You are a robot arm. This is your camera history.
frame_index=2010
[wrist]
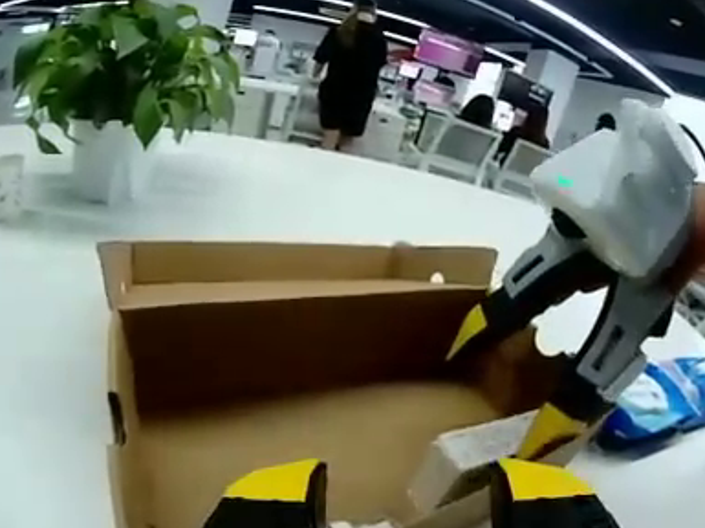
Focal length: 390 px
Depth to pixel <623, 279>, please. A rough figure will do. From where the picture was taken, pixel <623, 279> is about 17 cm away.
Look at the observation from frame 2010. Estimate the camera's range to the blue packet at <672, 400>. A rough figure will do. Along the camera's viewing axis, the blue packet at <672, 400> is 30 cm out.
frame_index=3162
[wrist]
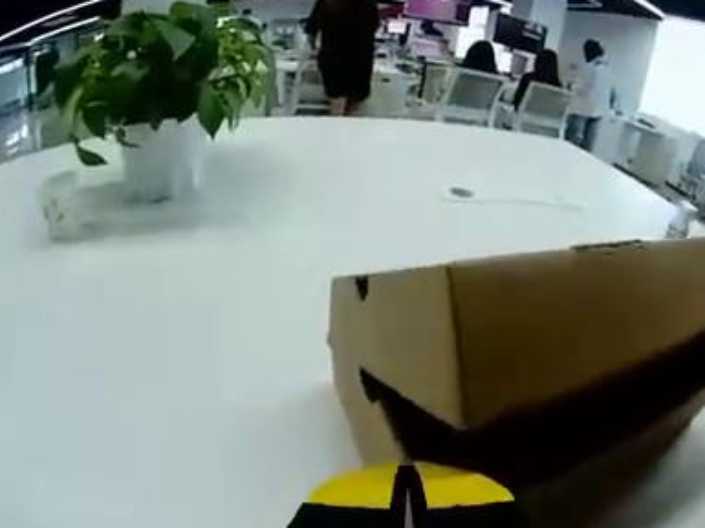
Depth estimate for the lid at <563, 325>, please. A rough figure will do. The scene depth at the lid at <563, 325> is 8 cm.
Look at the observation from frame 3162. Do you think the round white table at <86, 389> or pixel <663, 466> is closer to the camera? Comparing the round white table at <86, 389> with pixel <663, 466>, the nearer to the camera is pixel <663, 466>.
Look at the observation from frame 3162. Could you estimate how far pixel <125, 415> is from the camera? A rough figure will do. Pixel <125, 415> is at a depth of 24 cm.
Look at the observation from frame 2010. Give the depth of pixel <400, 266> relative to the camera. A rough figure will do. The scene depth at pixel <400, 266> is 45 cm.
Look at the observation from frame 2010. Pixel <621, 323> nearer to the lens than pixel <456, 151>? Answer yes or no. yes
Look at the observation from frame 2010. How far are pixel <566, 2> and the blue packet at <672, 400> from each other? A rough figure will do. The actual distance between pixel <566, 2> and the blue packet at <672, 400> is close to 524 cm.
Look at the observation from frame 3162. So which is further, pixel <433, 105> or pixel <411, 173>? When pixel <433, 105> and pixel <411, 173> are compared by camera distance, the farther is pixel <433, 105>.
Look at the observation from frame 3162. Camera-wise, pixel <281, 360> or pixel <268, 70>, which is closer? Between pixel <268, 70> and pixel <281, 360>, the nearer to the camera turns out to be pixel <281, 360>.
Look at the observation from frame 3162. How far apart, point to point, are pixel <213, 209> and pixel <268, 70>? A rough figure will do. From pixel <213, 209> to pixel <268, 70> it is 25 cm.
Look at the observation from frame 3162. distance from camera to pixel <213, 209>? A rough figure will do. The camera is separated from pixel <213, 209> by 52 cm.
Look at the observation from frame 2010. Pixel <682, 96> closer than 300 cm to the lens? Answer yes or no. no
